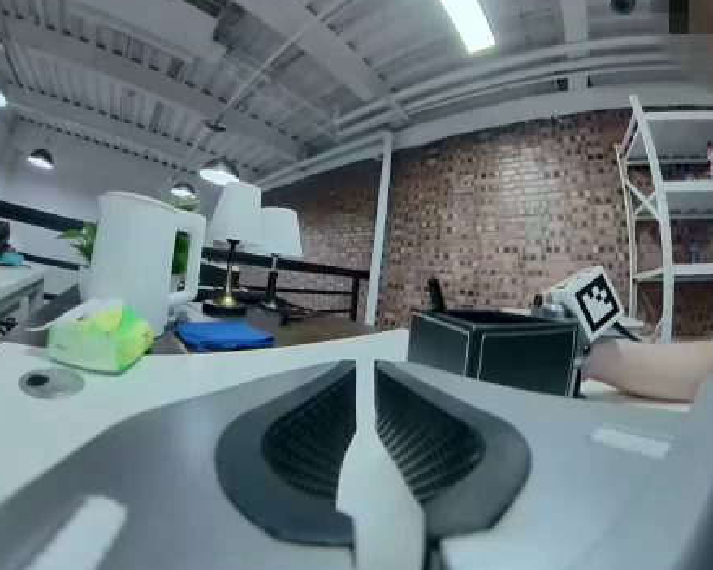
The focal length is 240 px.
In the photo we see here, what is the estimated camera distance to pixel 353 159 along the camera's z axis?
289.2 centimetres

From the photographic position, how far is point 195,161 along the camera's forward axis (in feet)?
12.955

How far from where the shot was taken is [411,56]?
5.430ft

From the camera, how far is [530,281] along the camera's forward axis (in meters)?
1.638

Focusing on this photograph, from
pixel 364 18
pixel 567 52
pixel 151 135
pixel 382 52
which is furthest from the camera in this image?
pixel 151 135

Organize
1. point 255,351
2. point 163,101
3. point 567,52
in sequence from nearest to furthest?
1. point 255,351
2. point 567,52
3. point 163,101

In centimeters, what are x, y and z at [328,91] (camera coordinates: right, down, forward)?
(-35.3, -223.8, 231.4)

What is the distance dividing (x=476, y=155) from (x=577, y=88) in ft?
3.716

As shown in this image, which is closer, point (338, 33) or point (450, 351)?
point (450, 351)

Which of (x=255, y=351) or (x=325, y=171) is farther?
(x=325, y=171)

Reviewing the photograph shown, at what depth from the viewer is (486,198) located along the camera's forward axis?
6.055ft

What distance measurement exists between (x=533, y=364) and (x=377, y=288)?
96.07 inches

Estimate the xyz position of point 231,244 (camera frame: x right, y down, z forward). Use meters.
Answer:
(-0.374, -0.112, 0.685)

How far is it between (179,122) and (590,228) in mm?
5432

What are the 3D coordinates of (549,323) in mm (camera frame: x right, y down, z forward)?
(116, 28, 126)

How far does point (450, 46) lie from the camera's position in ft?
4.736

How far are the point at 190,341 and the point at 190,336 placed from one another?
0.78 inches

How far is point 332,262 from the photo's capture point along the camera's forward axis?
310.6 centimetres

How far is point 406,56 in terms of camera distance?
1663mm

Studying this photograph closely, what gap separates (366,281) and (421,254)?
0.740 meters

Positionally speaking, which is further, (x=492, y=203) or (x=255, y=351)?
(x=492, y=203)

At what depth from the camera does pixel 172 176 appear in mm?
4063

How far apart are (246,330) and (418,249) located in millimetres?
2025
